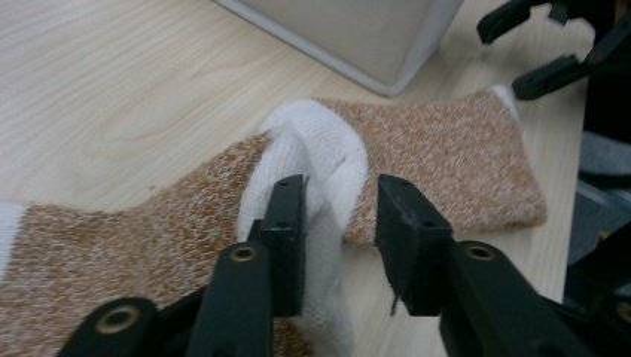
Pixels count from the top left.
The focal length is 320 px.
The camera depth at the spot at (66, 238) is 5.2 inches.
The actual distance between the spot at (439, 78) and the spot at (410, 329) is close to 8.1 inches.
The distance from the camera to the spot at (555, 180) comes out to 9.0 inches.
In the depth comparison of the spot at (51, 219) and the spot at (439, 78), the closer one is the spot at (51, 219).
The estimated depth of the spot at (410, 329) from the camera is 6.1 inches.
